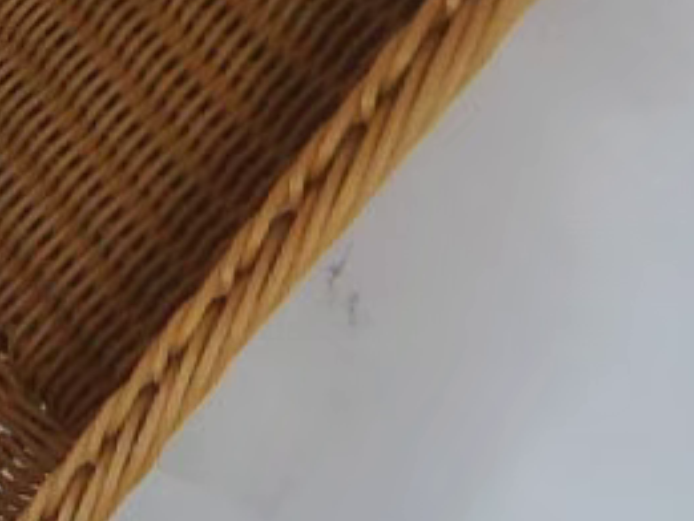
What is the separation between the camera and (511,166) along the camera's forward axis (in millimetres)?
313

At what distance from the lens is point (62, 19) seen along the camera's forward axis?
36.2 centimetres

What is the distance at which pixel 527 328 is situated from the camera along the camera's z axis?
0.313m

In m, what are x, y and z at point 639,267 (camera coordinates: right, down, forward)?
(0.063, 0.001, 0.302)

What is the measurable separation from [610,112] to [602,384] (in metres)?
0.059

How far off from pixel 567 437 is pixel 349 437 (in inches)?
2.10

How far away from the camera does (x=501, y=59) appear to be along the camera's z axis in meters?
0.312

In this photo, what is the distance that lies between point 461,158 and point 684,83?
53mm

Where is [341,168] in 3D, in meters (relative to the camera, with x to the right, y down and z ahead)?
(-0.001, -0.016, 0.240)

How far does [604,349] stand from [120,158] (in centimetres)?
13.4

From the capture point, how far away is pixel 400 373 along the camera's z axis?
327 mm

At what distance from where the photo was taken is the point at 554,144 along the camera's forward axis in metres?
0.308

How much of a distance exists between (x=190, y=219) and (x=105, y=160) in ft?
0.102

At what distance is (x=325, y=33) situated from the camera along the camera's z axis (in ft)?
1.074

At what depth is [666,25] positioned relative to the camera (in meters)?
0.296

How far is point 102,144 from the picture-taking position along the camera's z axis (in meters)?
0.358

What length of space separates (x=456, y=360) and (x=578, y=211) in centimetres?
4.5

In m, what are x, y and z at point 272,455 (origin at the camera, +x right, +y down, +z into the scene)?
(-0.019, 0.048, 0.343)
